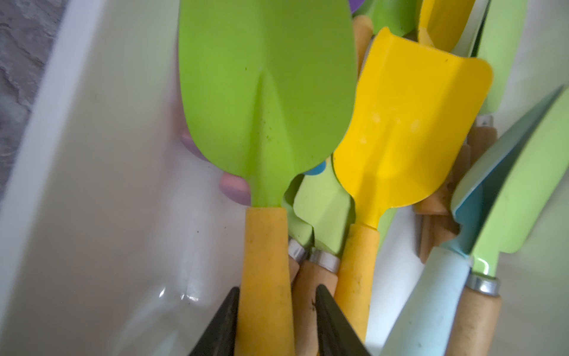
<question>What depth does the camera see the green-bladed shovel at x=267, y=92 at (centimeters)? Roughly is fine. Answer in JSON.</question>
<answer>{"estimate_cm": 8}</answer>
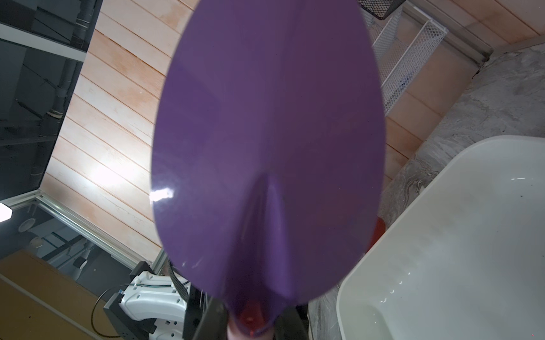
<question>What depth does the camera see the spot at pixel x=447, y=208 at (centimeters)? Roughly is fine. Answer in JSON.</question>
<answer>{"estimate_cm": 35}</answer>
